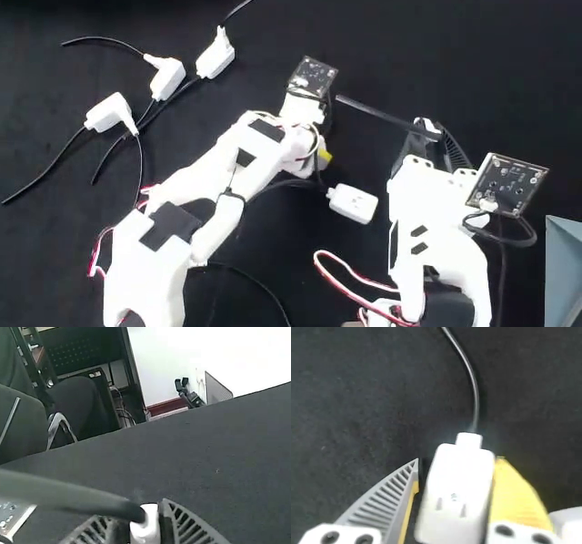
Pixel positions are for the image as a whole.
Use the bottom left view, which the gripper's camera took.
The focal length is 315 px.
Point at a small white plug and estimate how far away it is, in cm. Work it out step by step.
Pixel: (147, 541)
Edge pixels: (129, 535), (160, 535)
Apparent size = 160 - 129 = 31 px
Actual size ≈ 1.1 cm
Distance = focal length × actual size / apparent size = 315 × 1.1 / 31 = 11.2 cm
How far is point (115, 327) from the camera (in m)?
1.563
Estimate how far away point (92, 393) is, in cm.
108.1
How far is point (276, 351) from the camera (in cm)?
82.4
